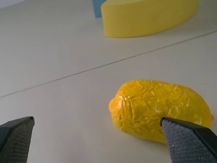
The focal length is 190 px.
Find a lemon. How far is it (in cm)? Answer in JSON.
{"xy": [159, 110], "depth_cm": 14.1}
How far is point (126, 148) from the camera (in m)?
0.173
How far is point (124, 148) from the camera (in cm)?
17.4
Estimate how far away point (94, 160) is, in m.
0.173
